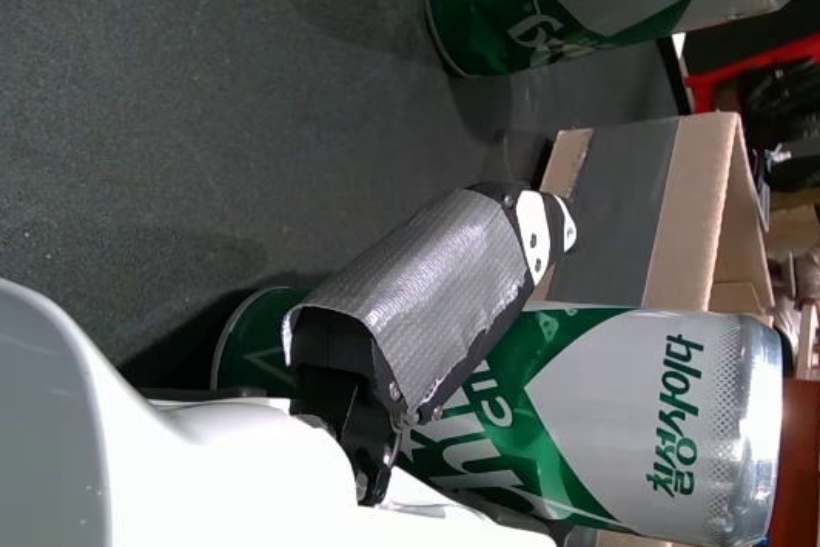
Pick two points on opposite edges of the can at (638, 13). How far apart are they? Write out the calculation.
True span ≈ 12.2 cm
Edges: (427, 13), (756, 13)
Span in pixels = 756 − 427 = 329 px
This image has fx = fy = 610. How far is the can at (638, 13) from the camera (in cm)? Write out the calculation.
Depth = focal length × true span / span in pixels = 610 × 12.2 / 329 = 22.6 cm
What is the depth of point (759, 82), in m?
1.647
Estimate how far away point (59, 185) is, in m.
0.134
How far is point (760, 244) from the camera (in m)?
0.358
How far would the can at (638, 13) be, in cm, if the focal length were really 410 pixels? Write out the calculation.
Depth = focal length × true span / span in pixels = 410 × 12.2 / 329 = 15.2 cm
